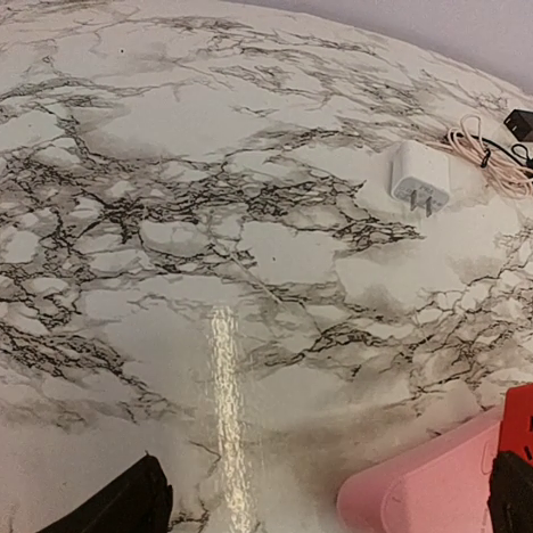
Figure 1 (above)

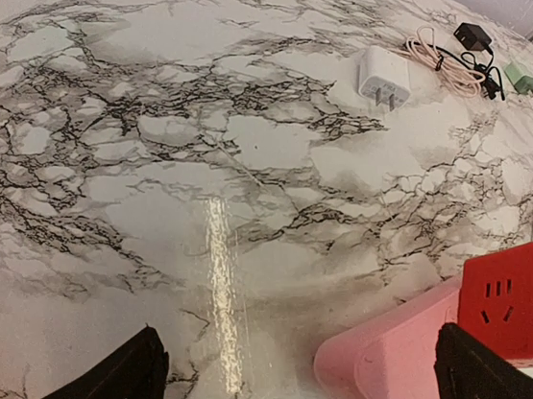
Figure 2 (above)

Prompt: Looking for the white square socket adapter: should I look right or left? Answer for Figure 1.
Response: right

